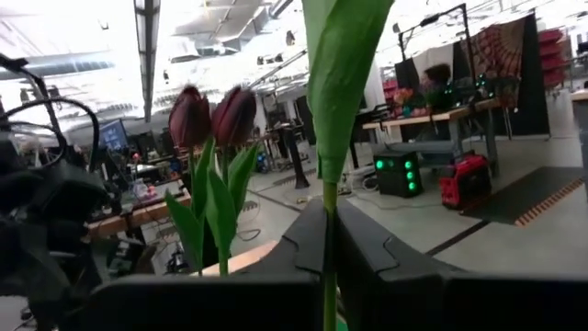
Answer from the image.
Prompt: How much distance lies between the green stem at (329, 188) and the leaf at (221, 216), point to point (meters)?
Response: 0.179 metres

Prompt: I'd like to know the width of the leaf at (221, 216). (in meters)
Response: 0.026 metres

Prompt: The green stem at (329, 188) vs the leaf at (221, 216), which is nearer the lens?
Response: The green stem

